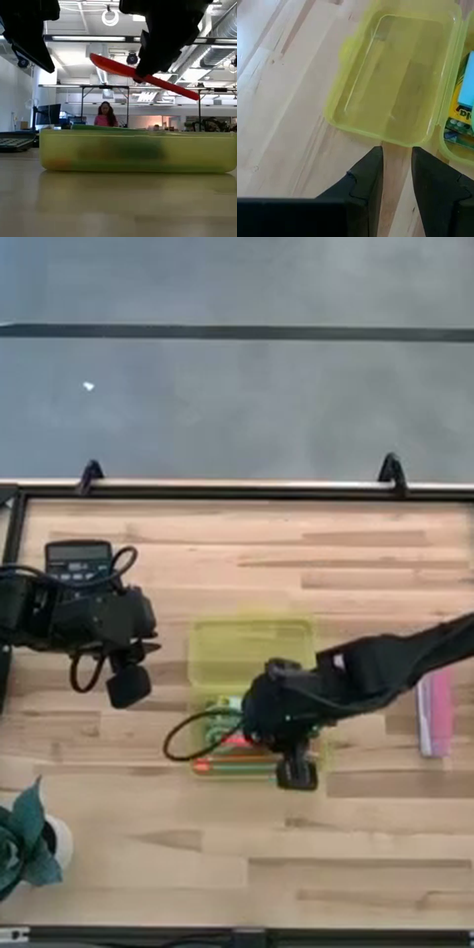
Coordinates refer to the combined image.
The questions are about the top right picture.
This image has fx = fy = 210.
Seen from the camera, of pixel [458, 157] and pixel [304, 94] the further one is pixel [304, 94].
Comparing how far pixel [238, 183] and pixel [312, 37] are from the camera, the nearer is pixel [238, 183].
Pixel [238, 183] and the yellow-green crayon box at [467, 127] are 28.2 cm apart.
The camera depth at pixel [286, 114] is 29.8 cm.
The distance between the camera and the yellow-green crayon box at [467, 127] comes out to 23.0 cm.
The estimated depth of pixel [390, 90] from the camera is 28.9 cm.
